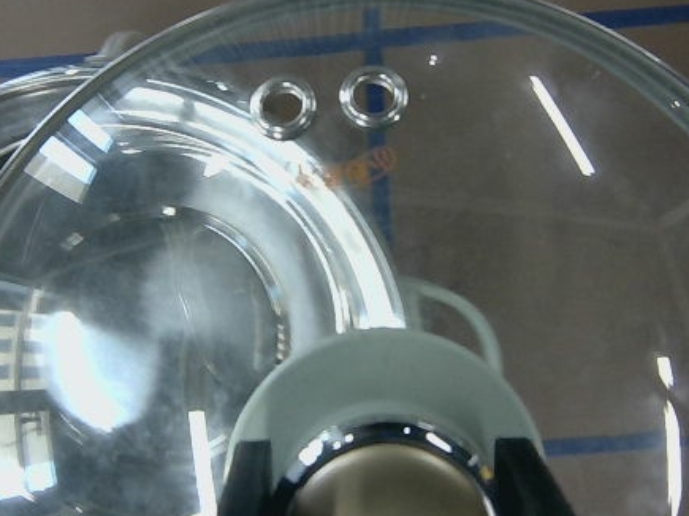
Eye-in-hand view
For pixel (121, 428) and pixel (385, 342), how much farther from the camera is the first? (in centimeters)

8.6 cm

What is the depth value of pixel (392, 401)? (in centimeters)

14.9 cm

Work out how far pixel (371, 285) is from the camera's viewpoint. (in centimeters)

26.0 cm

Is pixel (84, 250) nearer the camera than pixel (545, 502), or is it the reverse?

Pixel (545, 502)

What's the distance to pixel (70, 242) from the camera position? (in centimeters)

22.8 cm

